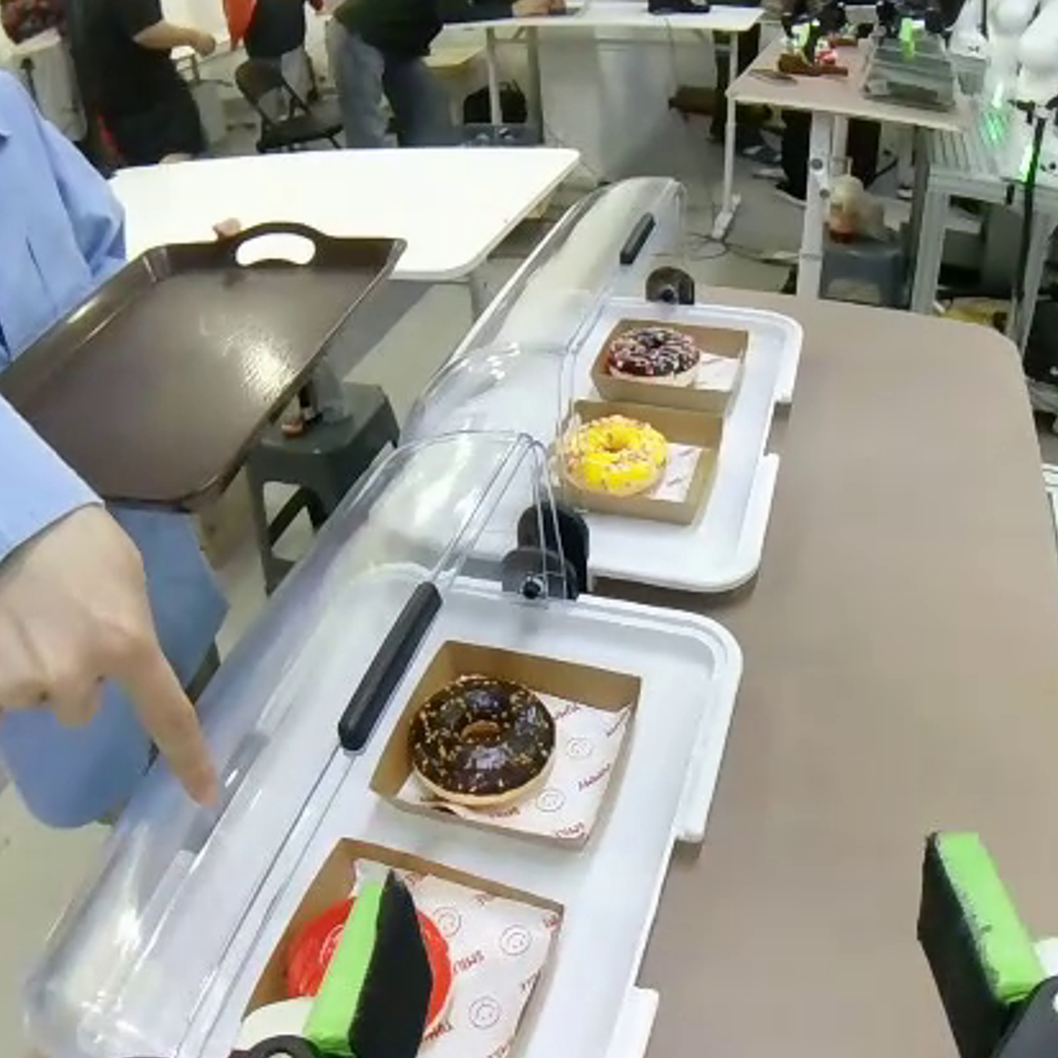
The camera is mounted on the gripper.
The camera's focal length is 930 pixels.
How far does the brown box at (718,341) sit from the yellow donut at (616,457)? Answer: It comes to 269 mm.
Give me the width of the yellow donut at (616,457), please. Answer: It measures about 87 mm.
Jaw opening for the chocolate donut at (482,733)? Answer: Maybe 90 mm.
